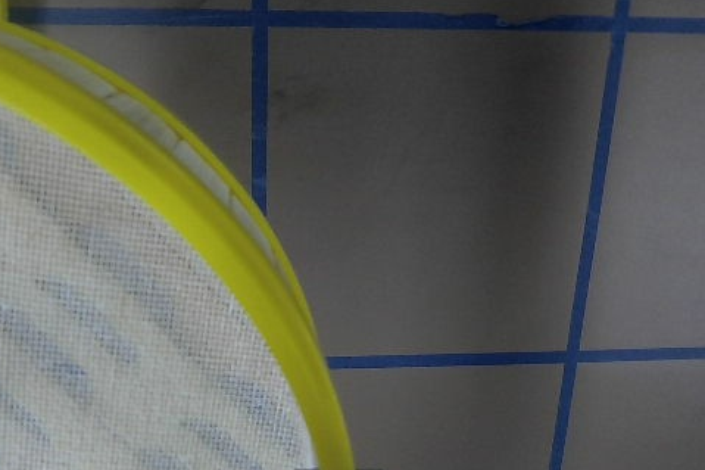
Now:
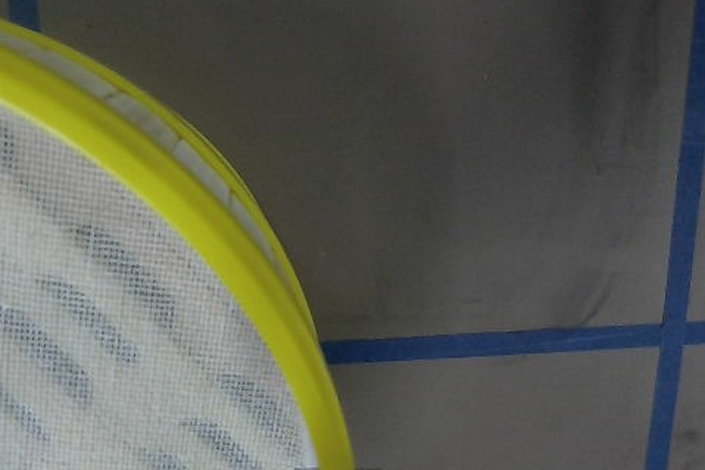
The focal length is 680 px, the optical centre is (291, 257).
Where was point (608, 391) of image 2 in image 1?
[220, 56]
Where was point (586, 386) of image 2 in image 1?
[204, 52]
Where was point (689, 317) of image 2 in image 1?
[268, 6]
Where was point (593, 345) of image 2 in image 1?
[206, 22]
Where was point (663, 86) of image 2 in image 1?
out of view
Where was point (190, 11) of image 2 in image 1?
out of view
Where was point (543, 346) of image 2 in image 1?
[173, 21]
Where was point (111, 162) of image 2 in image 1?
moved
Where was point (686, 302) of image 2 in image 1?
out of view
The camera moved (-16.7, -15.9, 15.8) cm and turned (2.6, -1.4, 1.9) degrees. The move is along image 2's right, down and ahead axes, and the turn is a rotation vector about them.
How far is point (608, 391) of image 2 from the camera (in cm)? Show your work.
Match in image 1: (220, 56)
Lens distortion: small
With the camera's turn undone = (220, 56) rotated by (-2.6, 1.4, -1.9) degrees = (231, 92)
Disparity in x = 231 - 608 = -377 px
Pixels from centre = 231 - 291 = -60 px
Depth = (focal length * move right - pixels from centre * move ahead) / disparity = (680 * (-16.7) - (-60) * 15.8) / (-377) = (-11356 - (-948)) / (-377) = -10408 / (-377) = 27.6 cm
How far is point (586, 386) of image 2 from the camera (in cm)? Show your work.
Match in image 1: (204, 52)
Lens distortion: small
With the camera's turn undone = (204, 52) rotated by (-2.6, 1.4, -1.9) degrees = (216, 88)
Disparity in x = 216 - 586 = -370 px
Pixels from centre = 216 - 291 = -75 px
Depth = (focal length * move right - pixels from centre * move ahead) / disparity = (680 * (-16.7) - (-75) * 15.8) / (-370) = (-11356 - (-1185)) / (-370) = -10171 / (-370) = 27.5 cm
